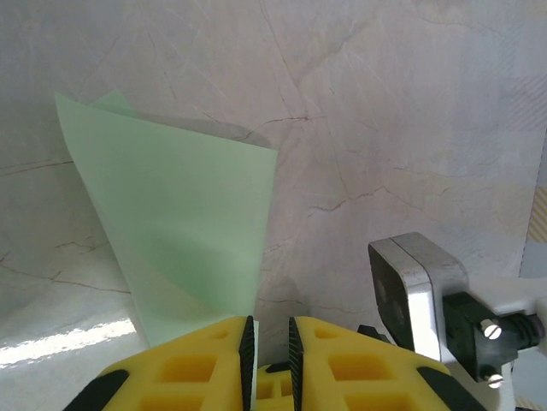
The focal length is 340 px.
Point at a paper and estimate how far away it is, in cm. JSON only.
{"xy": [181, 197], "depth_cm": 12.6}
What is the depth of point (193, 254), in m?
0.13
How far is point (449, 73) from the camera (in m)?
0.25
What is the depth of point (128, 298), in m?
0.12
